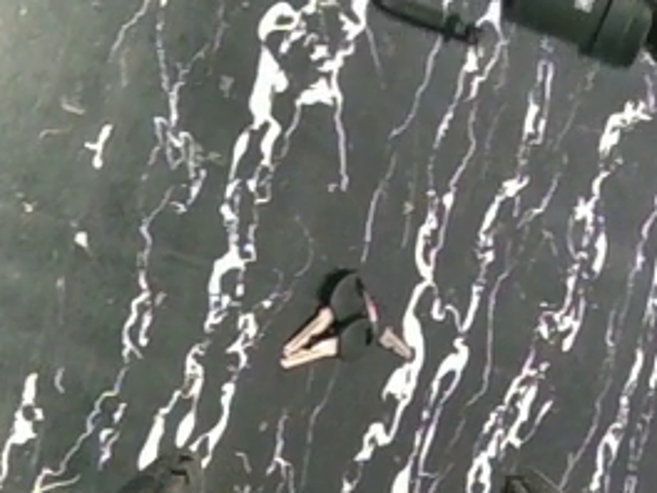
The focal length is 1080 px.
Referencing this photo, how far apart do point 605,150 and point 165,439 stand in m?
0.35

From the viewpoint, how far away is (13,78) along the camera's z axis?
372 mm

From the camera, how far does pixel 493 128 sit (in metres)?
0.58

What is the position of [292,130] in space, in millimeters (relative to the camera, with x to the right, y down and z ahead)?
(-15, -49, 471)

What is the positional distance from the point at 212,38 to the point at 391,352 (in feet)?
0.63

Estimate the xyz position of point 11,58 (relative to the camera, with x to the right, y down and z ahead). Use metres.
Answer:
(-0.105, -0.062, 0.370)

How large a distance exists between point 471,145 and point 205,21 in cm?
18.8

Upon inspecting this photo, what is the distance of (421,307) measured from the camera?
55.9 cm

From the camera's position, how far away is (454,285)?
0.57 metres

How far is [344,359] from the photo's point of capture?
1.691 ft

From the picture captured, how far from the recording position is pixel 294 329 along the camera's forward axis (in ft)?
1.61

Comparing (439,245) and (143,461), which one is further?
(439,245)

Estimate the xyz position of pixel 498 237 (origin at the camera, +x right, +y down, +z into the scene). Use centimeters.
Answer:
(9.5, -0.4, 60.0)

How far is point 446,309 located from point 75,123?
25.0 cm

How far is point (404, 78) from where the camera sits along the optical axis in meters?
0.52

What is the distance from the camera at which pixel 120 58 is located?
1.316ft

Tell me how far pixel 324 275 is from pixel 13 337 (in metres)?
0.16

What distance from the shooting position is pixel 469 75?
553mm

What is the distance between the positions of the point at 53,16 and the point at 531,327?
1.186 ft
